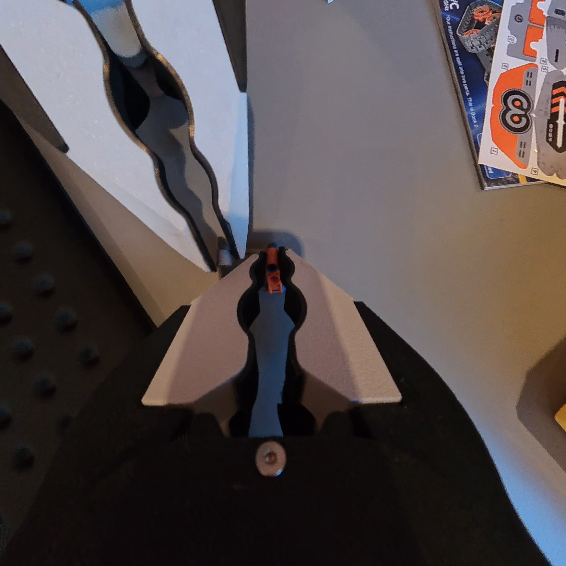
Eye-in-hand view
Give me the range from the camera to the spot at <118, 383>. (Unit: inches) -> 2.7in.
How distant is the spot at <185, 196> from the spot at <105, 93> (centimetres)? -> 8.0cm.
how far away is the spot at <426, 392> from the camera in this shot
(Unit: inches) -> 2.7in.
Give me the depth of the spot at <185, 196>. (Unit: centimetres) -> 16.1cm.
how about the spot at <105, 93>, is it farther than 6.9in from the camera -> Nope.
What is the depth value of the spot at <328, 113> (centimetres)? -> 17.2cm.
